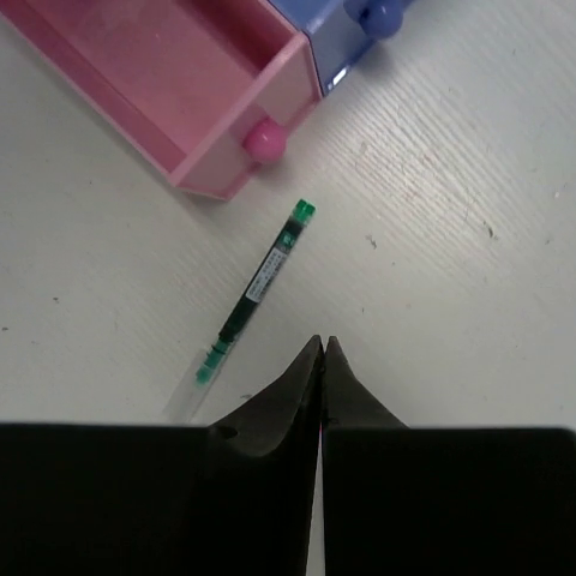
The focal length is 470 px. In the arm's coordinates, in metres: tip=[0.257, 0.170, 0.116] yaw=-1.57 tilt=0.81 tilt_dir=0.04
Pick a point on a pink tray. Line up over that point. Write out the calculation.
Pink tray: at (203, 83)
Spot straight below the gripper: (339, 311)
Offset right in the picture ≈ -0.071 m
Offset up in the picture ≈ 0.118 m
Picture right, in the arm's axes = (cos(yaw), sin(yaw)) = (cos(-1.57), sin(-1.57)) = (0.001, -1.000)
Picture up, in the arm's axes = (-sin(yaw), cos(yaw)) = (1.000, 0.001)
Move = offset right × picture right + offset up × picture up = -0.071 × (0.001, -1.000) + 0.118 × (1.000, 0.001) = (0.118, 0.071) m
Target = tip + move = (0.257, 0.170) + (0.118, 0.071) = (0.375, 0.241) m
Distance to move = √(0.118² + 0.071²) = 0.138 m
Already lined up (within 0.02 m)? 0.138 ≥ 0.02, so no
